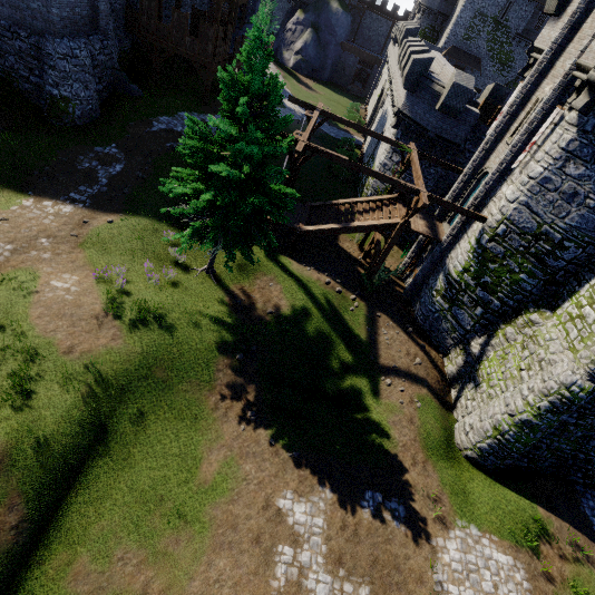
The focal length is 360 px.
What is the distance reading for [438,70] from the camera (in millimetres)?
32602

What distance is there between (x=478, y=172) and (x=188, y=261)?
16.2m

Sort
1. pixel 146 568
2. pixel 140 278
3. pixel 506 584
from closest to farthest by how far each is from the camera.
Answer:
pixel 146 568 < pixel 506 584 < pixel 140 278

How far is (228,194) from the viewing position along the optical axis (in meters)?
13.0

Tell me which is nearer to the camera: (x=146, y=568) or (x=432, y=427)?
(x=146, y=568)

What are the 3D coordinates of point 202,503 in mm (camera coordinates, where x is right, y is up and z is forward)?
(-3067, -6675, 12215)

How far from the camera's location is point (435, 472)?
14620mm

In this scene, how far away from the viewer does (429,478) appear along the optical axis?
1438 cm

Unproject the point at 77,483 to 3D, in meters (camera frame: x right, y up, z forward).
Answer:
(-6.59, -5.55, 11.46)

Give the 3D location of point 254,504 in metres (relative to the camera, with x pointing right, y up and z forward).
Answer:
(-1.39, -6.90, 12.45)

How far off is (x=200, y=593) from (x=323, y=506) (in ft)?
14.5

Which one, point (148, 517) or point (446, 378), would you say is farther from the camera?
point (446, 378)

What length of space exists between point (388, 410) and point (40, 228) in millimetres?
18378

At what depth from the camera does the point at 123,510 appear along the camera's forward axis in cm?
1153

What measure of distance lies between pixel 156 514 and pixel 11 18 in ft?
83.6

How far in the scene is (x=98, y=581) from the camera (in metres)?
10.4

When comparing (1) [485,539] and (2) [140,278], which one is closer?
(1) [485,539]

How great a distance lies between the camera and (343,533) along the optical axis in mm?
12497

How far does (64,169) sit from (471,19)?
2034 inches

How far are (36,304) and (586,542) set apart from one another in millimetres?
23359

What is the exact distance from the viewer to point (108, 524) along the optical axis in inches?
442

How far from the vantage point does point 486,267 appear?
55.0 ft

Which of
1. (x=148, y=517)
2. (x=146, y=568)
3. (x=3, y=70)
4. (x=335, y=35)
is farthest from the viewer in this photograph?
(x=335, y=35)
